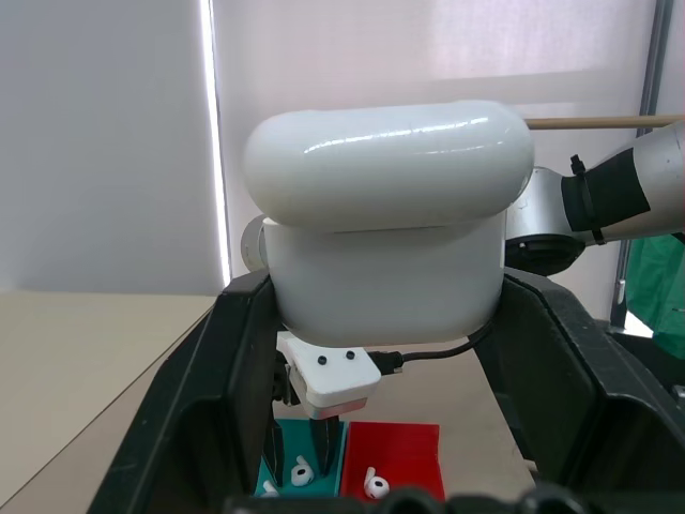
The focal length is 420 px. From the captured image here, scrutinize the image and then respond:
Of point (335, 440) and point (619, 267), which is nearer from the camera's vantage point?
point (335, 440)

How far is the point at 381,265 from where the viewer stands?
0.277 feet

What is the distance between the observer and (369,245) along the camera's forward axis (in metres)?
0.083

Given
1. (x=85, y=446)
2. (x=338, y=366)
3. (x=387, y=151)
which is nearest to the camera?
(x=387, y=151)

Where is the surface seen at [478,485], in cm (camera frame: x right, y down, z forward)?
(9.7, 16.3, 30.0)

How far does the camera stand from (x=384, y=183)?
6.9 cm

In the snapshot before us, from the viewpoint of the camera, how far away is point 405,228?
0.080 meters

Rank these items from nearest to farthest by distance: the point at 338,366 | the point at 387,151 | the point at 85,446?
the point at 387,151, the point at 338,366, the point at 85,446

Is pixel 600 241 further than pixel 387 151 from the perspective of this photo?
Yes

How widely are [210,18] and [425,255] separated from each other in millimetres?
1218

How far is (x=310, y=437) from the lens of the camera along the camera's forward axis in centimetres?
31.5

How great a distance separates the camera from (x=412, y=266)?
8.4cm

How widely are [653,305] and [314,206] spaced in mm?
1081

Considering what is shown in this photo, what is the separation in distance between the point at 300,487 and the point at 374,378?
11.7cm

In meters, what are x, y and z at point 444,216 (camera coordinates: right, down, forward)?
(0.018, -0.008, 0.074)

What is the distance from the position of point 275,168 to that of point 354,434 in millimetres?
295

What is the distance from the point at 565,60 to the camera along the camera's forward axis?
929 millimetres

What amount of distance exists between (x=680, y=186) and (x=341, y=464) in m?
0.284

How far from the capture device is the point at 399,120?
7.0 centimetres

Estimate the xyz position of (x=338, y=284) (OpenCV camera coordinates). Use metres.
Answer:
(-0.001, 0.005, 0.086)

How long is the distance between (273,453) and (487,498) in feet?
0.922

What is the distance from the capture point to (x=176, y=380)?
0.063 metres

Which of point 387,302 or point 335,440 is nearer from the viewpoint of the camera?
point 387,302
